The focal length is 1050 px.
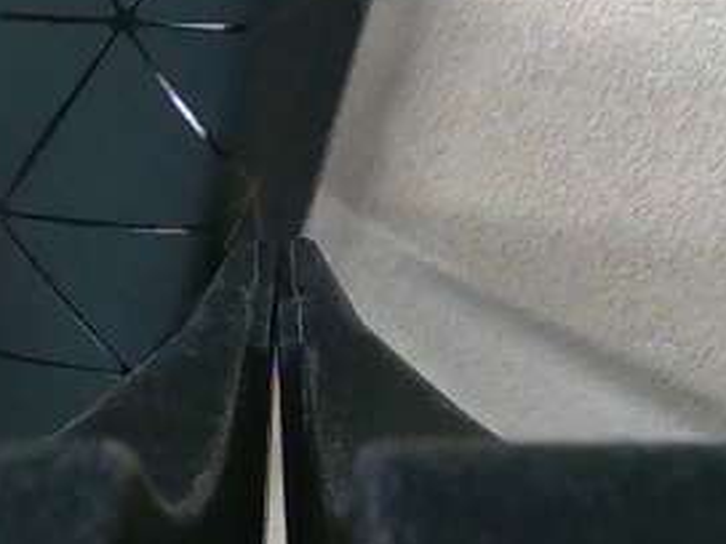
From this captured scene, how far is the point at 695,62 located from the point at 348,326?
0.190 ft

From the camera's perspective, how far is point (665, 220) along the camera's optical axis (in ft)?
0.46

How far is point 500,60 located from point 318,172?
1.38 inches

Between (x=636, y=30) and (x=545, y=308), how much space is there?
4.3 cm

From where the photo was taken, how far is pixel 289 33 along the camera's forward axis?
131 mm

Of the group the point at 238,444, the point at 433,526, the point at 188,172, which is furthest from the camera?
the point at 188,172

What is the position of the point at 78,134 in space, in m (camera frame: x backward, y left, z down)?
(-0.137, 0.038, -0.018)

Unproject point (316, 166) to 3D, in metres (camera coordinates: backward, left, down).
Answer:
(-0.162, 0.007, -0.016)

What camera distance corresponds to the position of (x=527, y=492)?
3.5 cm

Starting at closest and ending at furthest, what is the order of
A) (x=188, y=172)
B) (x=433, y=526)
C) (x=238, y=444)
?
(x=433, y=526) < (x=238, y=444) < (x=188, y=172)

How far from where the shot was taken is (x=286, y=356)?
0.10 metres

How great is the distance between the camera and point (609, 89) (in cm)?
13.8

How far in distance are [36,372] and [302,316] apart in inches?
2.57

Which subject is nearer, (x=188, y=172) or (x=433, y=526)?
(x=433, y=526)

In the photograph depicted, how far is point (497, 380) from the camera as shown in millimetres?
163

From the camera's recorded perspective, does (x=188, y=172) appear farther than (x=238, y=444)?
Yes

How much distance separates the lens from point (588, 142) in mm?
142

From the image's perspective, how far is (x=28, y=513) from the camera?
3.4 centimetres

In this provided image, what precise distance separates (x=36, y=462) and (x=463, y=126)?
121mm

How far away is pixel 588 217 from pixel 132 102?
6.4cm

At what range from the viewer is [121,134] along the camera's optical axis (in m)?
0.13

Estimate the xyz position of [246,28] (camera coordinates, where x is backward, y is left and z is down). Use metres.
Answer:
(-0.124, 0.014, -0.030)

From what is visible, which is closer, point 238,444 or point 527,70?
point 238,444
